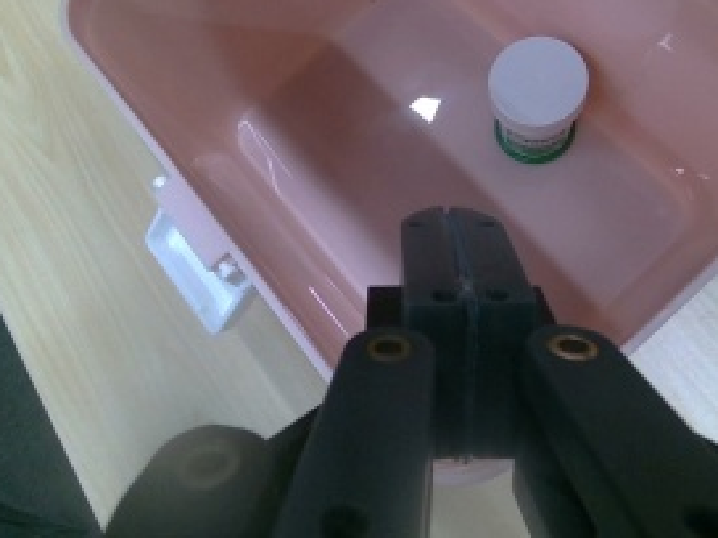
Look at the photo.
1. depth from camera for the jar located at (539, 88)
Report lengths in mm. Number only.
233
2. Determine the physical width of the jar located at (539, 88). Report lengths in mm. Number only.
37
